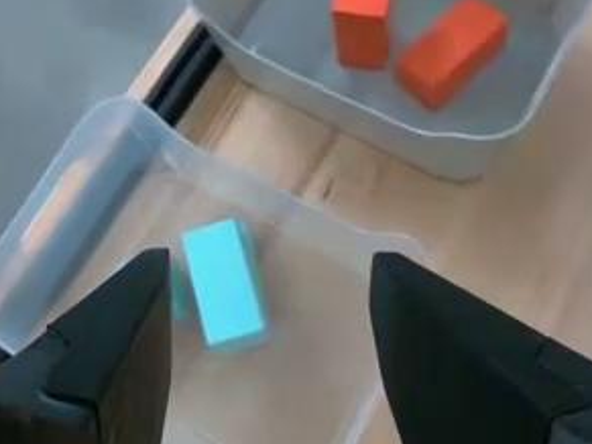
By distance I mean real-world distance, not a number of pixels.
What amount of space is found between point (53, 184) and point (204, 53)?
0.445 ft

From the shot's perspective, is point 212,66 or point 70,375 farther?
point 212,66

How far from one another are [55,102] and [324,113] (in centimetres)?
118.6

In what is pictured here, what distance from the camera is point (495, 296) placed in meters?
0.360

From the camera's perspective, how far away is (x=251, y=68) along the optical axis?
14.99 inches

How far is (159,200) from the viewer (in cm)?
39.7

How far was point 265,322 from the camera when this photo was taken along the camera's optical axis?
0.329 m

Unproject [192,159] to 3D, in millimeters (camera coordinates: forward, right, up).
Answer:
(392, -63, 38)

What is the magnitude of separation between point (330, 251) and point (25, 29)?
1.371m

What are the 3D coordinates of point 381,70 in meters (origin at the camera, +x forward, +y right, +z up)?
(0.403, 0.051, 0.093)

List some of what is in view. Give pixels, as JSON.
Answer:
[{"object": "end bin", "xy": [184, 349]}]

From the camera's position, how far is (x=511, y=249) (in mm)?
366

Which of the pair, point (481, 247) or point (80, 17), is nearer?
point (481, 247)

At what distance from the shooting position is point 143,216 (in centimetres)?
39.6

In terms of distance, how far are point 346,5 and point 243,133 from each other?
101mm

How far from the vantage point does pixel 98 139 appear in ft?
1.139

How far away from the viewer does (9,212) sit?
1349 mm

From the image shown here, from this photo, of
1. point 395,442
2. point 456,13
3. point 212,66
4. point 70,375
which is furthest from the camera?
point 212,66
